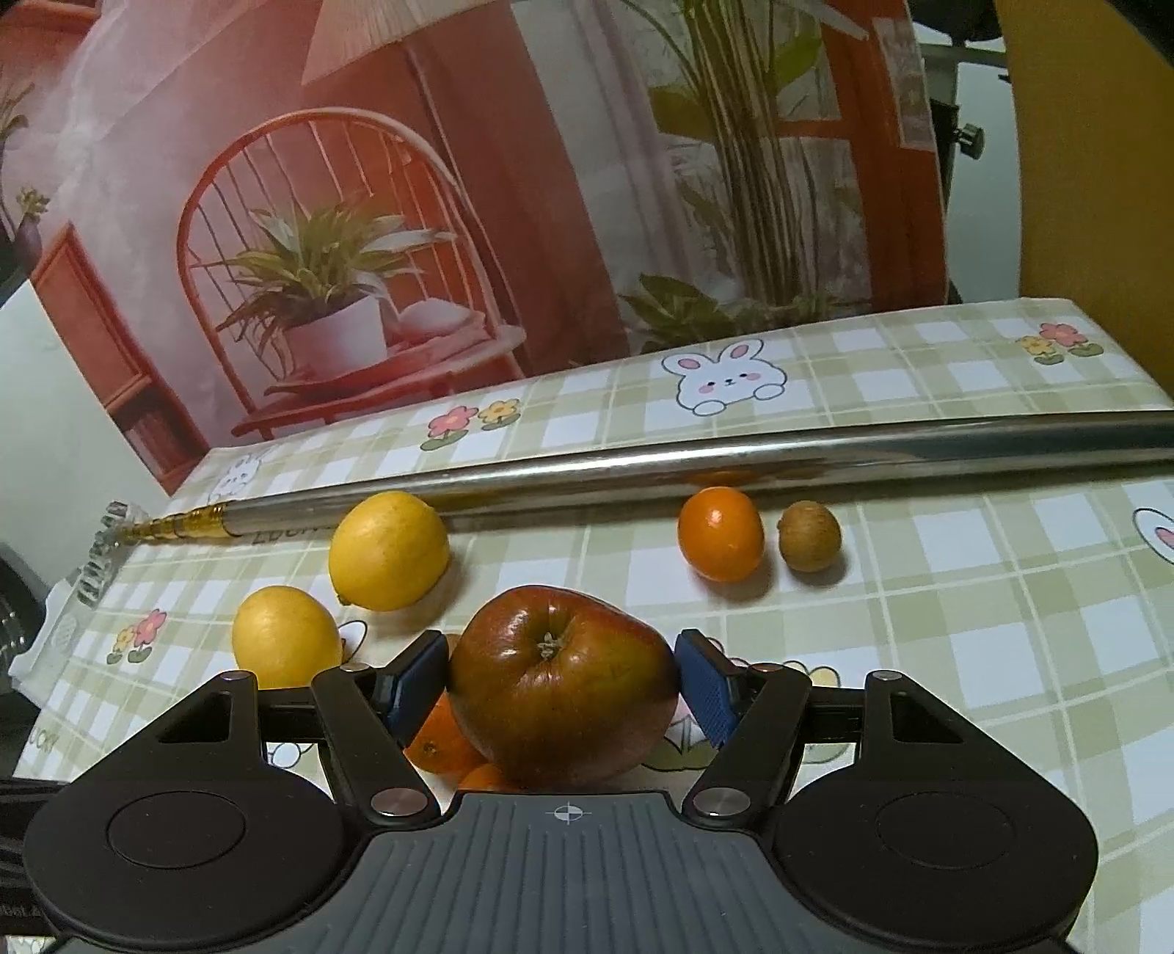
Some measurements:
### If someone viewed this photo upside down, would the apple look higher than the orange at (719, 525) to them?
Yes.

### Held up at the same distance, which would hide a larger area of the wall behind it, the brownish round fruit at (808, 528) or the apple?
The apple.

### Suppose the right arm holds the brownish round fruit at (808, 528) and the left arm holds the apple, each across its width. Which arm has its fingers closer together, right arm or left arm?
Right arm.

### Sliding the apple toward the brownish round fruit at (808, 528)? Push it right or left, as the camera sees it?
Right.

### Advising a photographer using on-camera flash on two matching objects: which risks being underexposed, the brownish round fruit at (808, 528) or the apple?
The brownish round fruit.

### Coming at the apple from the side opposite the brownish round fruit at (808, 528): is that the left or right in the camera image?
Left.

